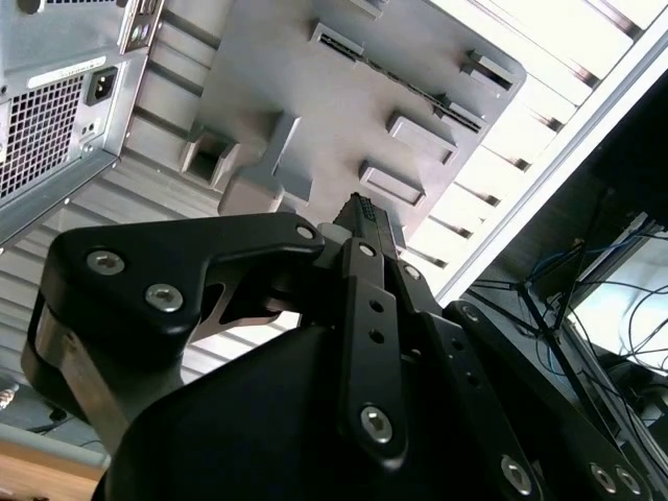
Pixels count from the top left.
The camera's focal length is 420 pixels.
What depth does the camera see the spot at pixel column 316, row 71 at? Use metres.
0.315 m from the camera.

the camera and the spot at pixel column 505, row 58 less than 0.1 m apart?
no

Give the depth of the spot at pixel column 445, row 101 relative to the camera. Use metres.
The camera is 0.314 m from the spot at pixel column 445, row 101.

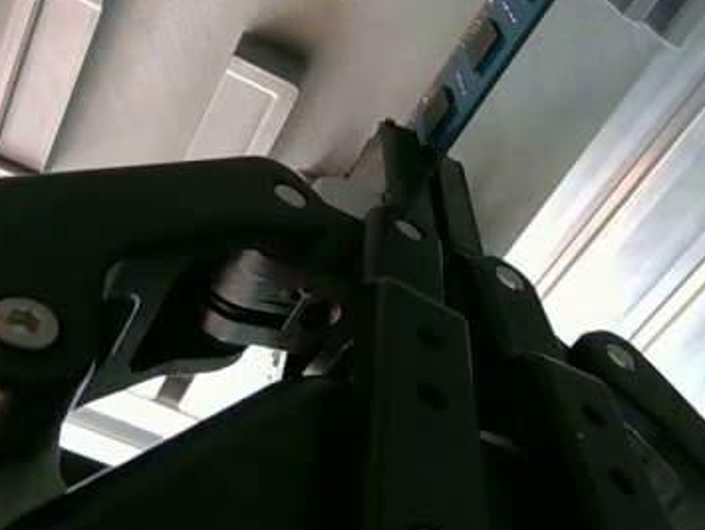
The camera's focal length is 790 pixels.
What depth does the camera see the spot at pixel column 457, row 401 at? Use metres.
0.088 m from the camera.

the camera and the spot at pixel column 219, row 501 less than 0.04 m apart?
no

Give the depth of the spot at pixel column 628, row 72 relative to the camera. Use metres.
The camera is 0.190 m from the spot at pixel column 628, row 72.

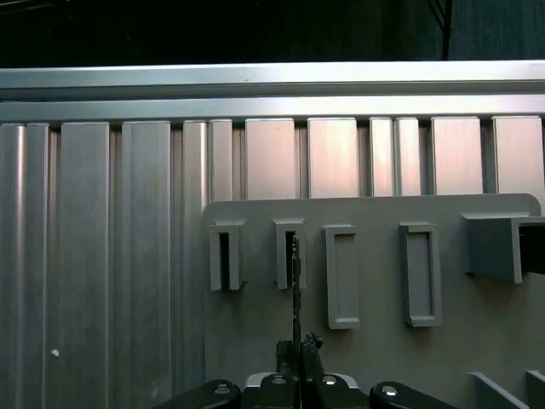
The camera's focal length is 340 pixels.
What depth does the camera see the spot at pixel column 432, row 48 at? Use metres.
1.059 m from the camera.

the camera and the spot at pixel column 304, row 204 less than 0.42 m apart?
yes

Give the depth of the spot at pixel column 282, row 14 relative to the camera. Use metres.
The camera is 1.064 m from the spot at pixel column 282, row 14.

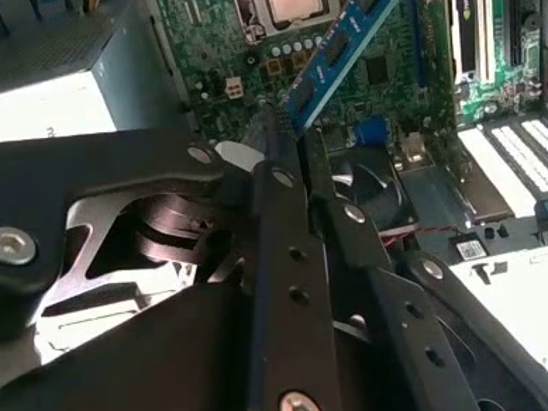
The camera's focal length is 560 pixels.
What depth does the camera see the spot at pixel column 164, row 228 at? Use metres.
0.112 m from the camera.

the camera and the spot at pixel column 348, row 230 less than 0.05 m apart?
no

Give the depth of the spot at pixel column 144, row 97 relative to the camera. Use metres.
The camera is 0.315 m from the spot at pixel column 144, row 97.

